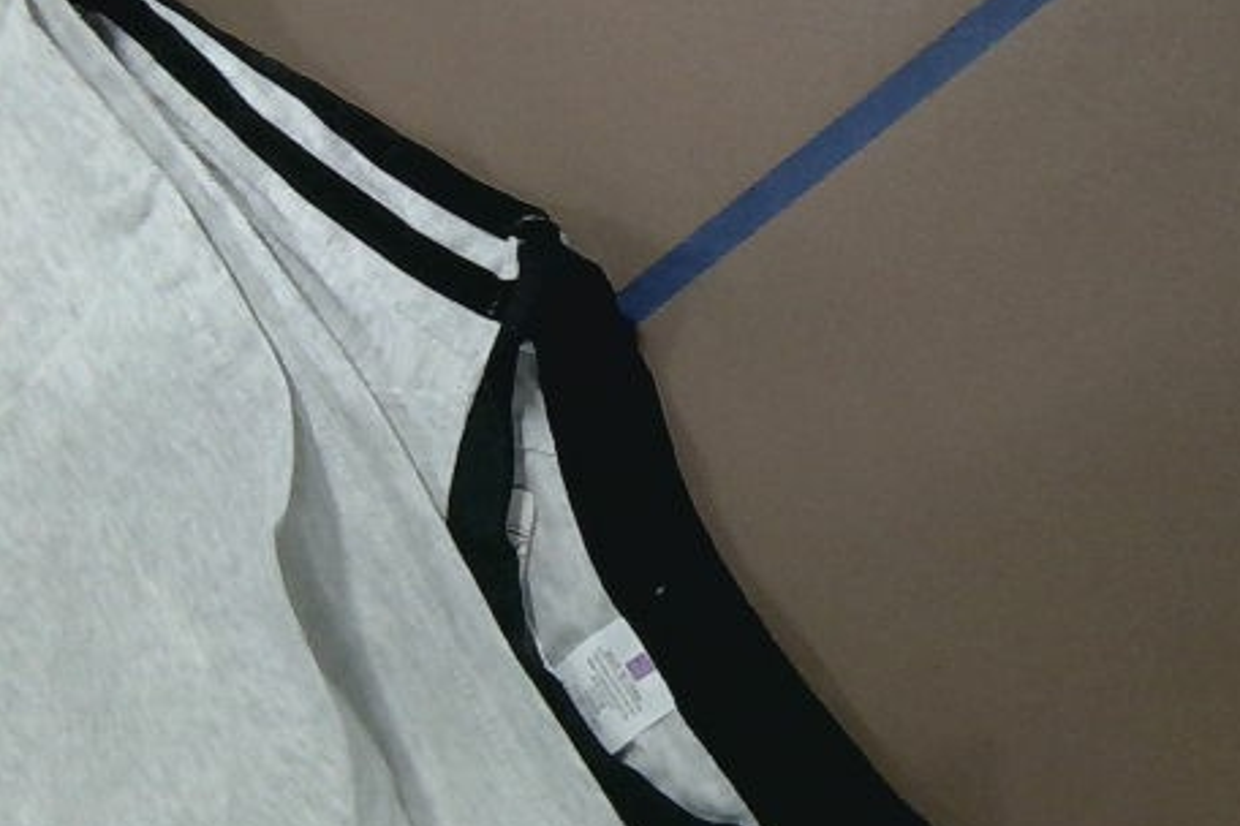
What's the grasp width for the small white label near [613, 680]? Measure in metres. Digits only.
0.021
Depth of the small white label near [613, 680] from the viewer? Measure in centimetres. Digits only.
30.2
